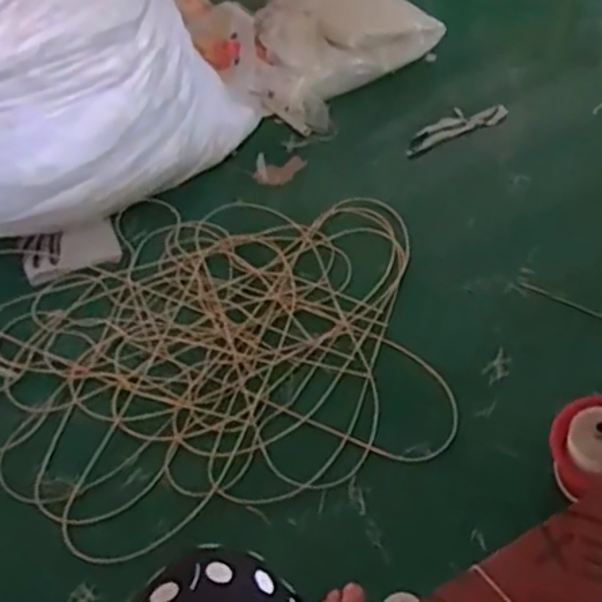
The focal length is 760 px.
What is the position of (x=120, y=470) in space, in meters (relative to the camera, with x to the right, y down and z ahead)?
(-0.338, 0.319, 1.482)

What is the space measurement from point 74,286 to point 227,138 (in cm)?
55.9

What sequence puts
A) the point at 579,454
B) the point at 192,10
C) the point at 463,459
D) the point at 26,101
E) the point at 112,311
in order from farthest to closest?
the point at 192,10
the point at 112,311
the point at 26,101
the point at 463,459
the point at 579,454

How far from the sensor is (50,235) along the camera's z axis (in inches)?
75.67

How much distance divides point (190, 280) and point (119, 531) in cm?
58.3

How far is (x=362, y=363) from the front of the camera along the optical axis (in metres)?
1.567

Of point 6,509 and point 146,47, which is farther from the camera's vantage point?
point 146,47

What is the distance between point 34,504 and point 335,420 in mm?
579

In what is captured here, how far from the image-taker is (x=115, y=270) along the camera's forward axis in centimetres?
183.2

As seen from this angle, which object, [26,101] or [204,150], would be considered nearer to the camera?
[26,101]

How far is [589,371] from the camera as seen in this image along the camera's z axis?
1722 millimetres

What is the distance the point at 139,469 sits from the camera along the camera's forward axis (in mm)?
1480

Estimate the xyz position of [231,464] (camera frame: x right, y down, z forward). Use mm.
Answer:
(-128, 304, 1443)

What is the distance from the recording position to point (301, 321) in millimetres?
1642

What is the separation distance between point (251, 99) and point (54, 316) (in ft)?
2.573

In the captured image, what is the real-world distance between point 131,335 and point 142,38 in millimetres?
621

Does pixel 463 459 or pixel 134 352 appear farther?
pixel 134 352

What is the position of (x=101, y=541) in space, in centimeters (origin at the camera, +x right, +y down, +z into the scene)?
(-35.2, 42.8, 140.2)

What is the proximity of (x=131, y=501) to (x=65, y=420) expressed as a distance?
0.796 feet

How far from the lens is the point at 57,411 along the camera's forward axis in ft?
5.242

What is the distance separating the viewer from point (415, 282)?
1.709m

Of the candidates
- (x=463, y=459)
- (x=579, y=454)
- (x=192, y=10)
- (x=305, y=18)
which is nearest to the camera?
(x=579, y=454)

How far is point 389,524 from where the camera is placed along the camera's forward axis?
1.340m
